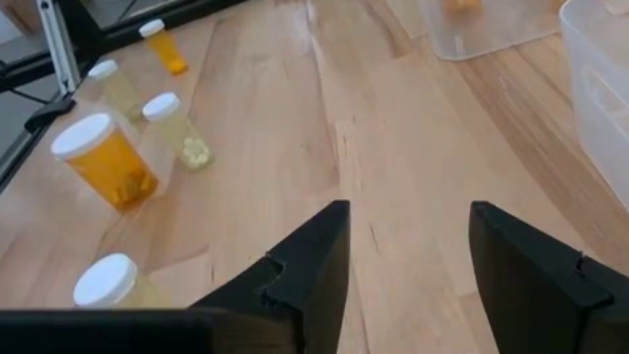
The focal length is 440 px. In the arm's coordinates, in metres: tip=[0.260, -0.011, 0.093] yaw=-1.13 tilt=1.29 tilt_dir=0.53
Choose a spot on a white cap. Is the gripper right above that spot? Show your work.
White cap: pixel (105, 281)
Spot straight below the gripper: below the picture
Offset right in the picture: about -0.150 m
Offset up in the picture: about 0.041 m
Picture right, in the arm's axes = (cos(yaw), sin(yaw)) = (cos(-1.13), sin(-1.13)) = (0.427, -0.904)
Picture up, in the arm's axes = (-sin(yaw), cos(yaw)) = (0.904, 0.427)
Move = offset right * picture right + offset up * picture up = -0.150 * (0.427, -0.904) + 0.041 * (0.904, 0.427) = (-0.027, 0.153) m
New position = tip + move = (0.260, -0.011) + (-0.027, 0.153) = (0.233, 0.142) m
Length of the move = sqrt((-0.027)^2 + 0.153^2) = 0.155 m
Lined up (within 0.02 m)? 0.155 >= 0.02, so no
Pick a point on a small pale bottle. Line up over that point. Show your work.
Small pale bottle: pixel (163, 112)
Spot straight below the gripper: below the picture
Offset right in the picture: about -0.186 m
Offset up in the picture: about 0.192 m
Picture right, in the arm's axes = (cos(yaw), sin(yaw)) = (cos(-1.13), sin(-1.13)) = (0.427, -0.904)
Picture up, in the arm's axes = (-sin(yaw), cos(yaw)) = (0.904, 0.427)
Move = offset right * picture right + offset up * picture up = -0.186 * (0.427, -0.904) + 0.192 * (0.904, 0.427) = (0.094, 0.250) m
New position = tip + move = (0.260, -0.011) + (0.094, 0.250) = (0.354, 0.239) m
Length of the move = sqrt(0.094^2 + 0.250^2) = 0.267 m
Lined up before the move (within 0.02 m)? 0.267 >= 0.02, so no
